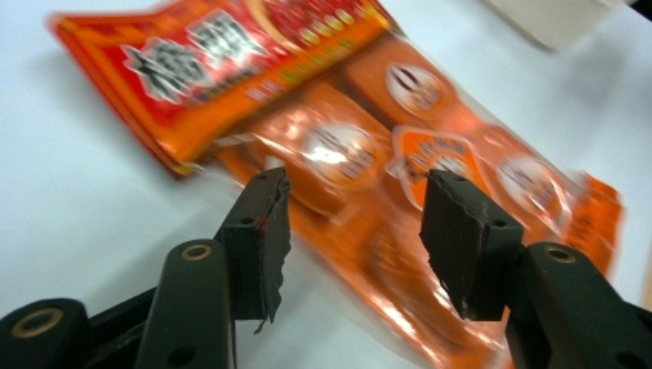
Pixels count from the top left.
closer one (the spot at [635, 131], the spot at [54, 142]): the spot at [54, 142]
the spot at [117, 100] camera distance: 14.3 cm
the spot at [77, 96] observed depth: 15.2 cm
viewer distance to the spot at [89, 246]: 12.6 cm
